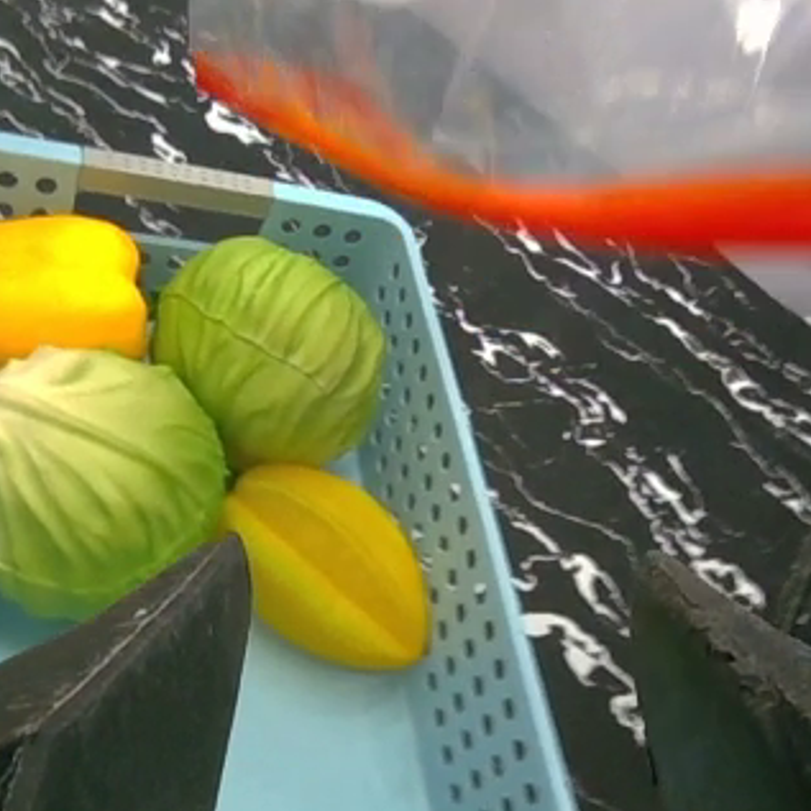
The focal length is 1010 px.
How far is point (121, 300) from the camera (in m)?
0.385
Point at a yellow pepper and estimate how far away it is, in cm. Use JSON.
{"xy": [49, 280], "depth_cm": 37.7}
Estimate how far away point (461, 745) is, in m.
0.372
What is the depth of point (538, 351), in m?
0.580
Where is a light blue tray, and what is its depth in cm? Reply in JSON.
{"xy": [379, 791], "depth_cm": 38.0}
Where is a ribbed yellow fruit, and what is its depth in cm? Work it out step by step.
Location: (336, 566)
Edges: (295, 466), (366, 669)
Apparent size = sqrt((366 - 295)^2 + (669 - 466)^2) = 215 px
True size ≈ 8.4 cm
Distance from the camera = focal length * true size / apparent size = 1010 * 8.4 / 215 = 39.5 cm
